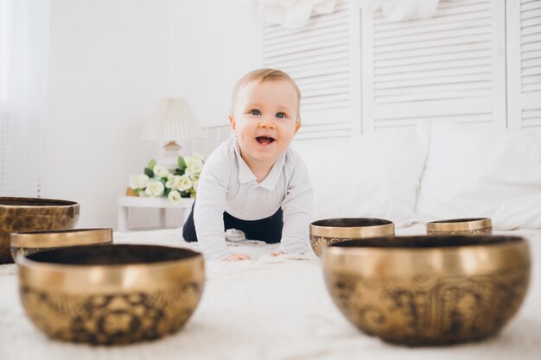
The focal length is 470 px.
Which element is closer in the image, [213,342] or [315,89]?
[213,342]

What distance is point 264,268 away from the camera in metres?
0.94

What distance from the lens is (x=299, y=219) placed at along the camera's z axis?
59.4 inches

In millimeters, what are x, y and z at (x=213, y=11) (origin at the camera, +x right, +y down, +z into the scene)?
(-436, -1279, 3580)

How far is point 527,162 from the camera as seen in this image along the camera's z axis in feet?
5.91

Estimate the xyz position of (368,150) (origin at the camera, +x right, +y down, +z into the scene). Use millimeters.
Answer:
(448, -134, 2152)

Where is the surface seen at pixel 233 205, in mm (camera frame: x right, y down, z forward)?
(-130, 91, 1664)

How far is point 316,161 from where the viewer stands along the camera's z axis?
217cm

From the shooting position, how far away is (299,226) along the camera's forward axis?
4.89ft

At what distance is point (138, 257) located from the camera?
0.56m

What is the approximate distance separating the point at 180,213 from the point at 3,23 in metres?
1.77

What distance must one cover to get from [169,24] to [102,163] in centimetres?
135

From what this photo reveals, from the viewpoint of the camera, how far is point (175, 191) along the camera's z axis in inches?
108

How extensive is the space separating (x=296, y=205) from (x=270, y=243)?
0.90ft

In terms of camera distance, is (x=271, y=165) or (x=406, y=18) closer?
(x=271, y=165)

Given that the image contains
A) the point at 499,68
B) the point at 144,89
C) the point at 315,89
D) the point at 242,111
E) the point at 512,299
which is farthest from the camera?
the point at 144,89

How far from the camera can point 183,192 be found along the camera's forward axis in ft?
9.29

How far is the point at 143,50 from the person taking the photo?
362 cm

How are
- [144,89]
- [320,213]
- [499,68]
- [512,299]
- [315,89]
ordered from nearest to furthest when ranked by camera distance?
1. [512,299]
2. [320,213]
3. [499,68]
4. [315,89]
5. [144,89]

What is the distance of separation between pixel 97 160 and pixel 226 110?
3.16ft

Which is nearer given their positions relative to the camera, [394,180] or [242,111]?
[242,111]

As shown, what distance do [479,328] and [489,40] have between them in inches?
95.3

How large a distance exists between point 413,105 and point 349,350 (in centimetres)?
236
